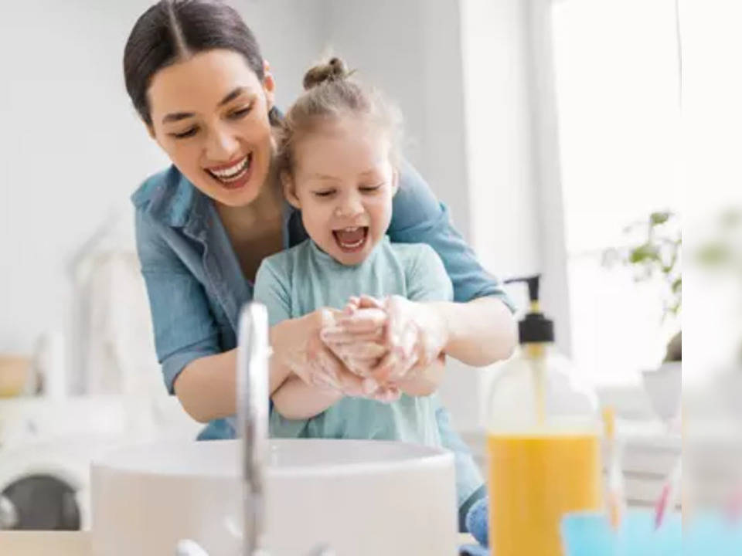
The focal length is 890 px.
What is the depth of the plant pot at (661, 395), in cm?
111.4
